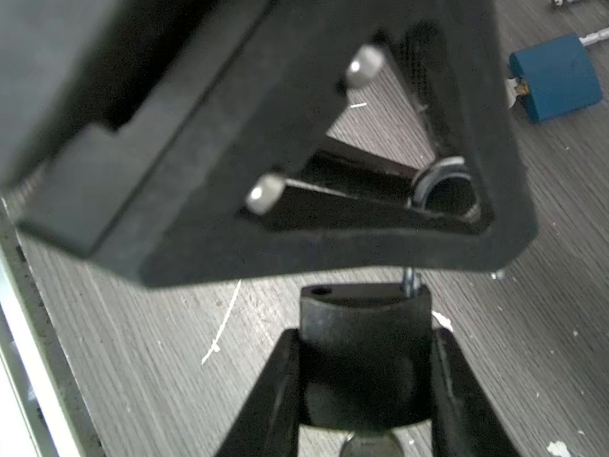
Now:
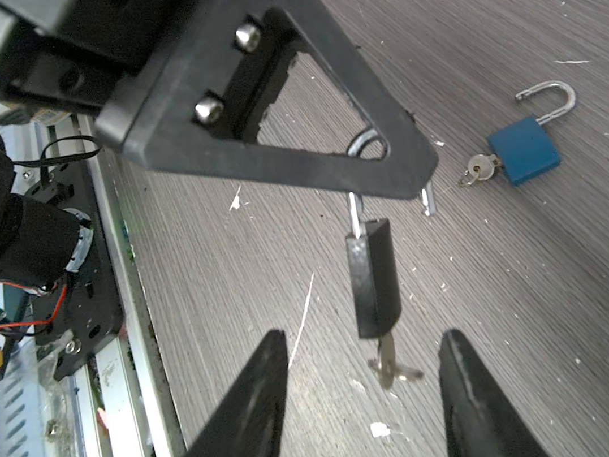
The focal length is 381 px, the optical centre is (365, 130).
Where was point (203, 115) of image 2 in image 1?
moved
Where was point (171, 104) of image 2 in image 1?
moved
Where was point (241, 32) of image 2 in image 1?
moved
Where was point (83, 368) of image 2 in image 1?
out of view
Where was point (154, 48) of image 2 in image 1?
moved
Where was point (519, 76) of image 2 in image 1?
out of view
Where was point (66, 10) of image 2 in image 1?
moved
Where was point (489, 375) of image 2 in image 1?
on the gripper
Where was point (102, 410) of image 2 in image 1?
out of view
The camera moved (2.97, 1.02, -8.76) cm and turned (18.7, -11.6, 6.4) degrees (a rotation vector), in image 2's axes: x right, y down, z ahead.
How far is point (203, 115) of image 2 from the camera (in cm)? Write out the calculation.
Match in image 1: it moved, so can't triangulate
Depth ≈ 9.8 cm
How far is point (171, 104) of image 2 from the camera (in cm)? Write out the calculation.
Match in image 1: it moved, so can't triangulate
Depth ≈ 9.6 cm
